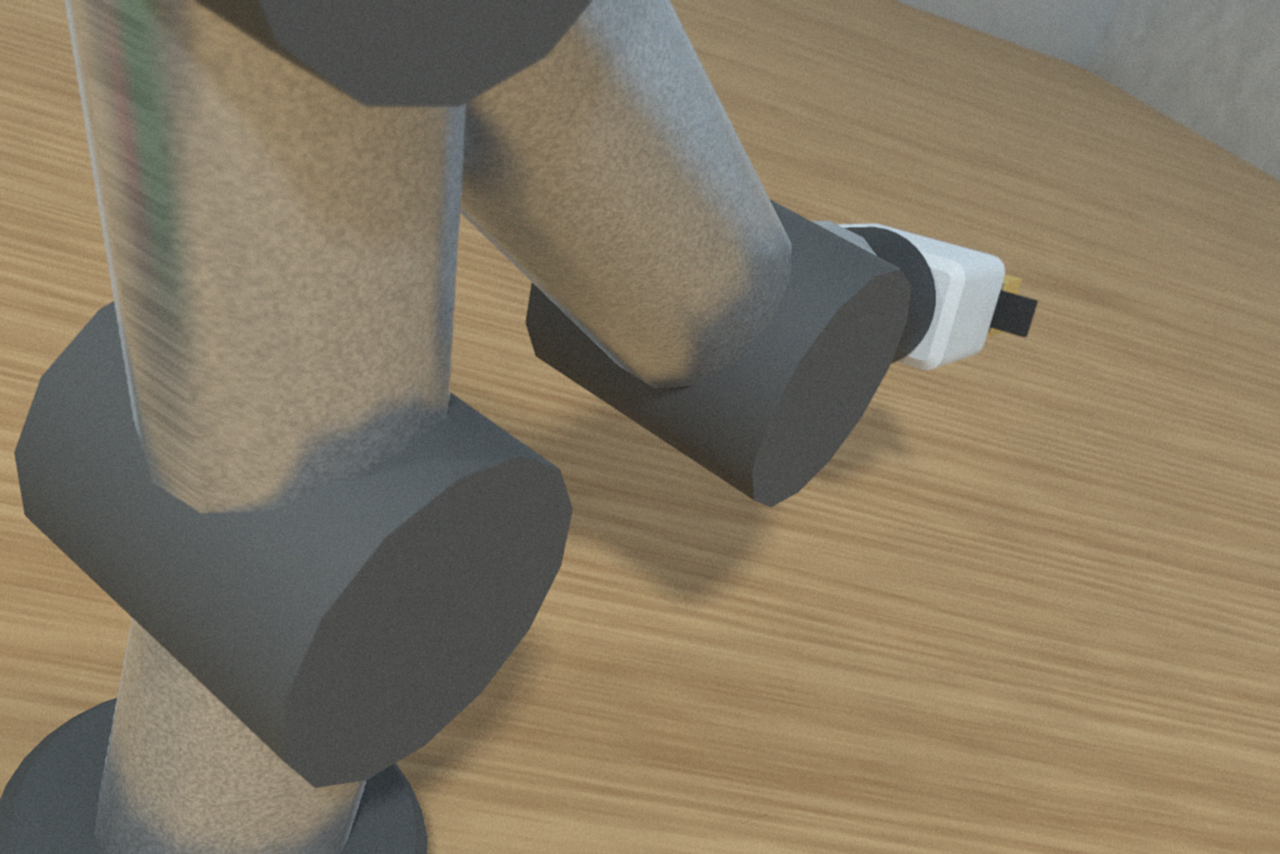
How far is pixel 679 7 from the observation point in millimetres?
2004

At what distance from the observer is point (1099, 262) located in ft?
4.520

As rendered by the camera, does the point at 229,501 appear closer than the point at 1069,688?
Yes

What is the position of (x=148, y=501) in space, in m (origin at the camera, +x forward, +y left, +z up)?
(0.231, 0.092, -0.014)

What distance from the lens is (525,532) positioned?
0.255 meters

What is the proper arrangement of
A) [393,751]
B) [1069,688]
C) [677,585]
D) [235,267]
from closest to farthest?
1. [235,267]
2. [393,751]
3. [677,585]
4. [1069,688]

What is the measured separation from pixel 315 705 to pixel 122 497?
55mm

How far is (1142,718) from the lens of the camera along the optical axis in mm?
558

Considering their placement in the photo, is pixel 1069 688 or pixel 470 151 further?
pixel 1069 688

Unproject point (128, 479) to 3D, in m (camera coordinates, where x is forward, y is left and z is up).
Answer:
(0.234, 0.097, -0.010)

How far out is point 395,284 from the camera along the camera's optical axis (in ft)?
0.659

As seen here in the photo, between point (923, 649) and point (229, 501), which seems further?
point (923, 649)

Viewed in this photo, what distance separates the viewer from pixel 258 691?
22.1 centimetres

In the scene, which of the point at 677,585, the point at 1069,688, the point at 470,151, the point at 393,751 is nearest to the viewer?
the point at 470,151

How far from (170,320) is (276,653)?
6.1 centimetres

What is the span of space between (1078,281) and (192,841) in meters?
1.160

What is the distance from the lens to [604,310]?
288 mm

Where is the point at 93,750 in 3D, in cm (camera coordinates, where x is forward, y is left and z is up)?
(30.8, 13.6, -8.1)

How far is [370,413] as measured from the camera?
0.705 ft

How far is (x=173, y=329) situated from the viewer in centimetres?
19.8

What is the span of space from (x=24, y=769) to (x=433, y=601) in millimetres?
133

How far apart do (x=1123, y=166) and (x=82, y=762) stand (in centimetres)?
213.0

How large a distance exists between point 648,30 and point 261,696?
0.453 feet
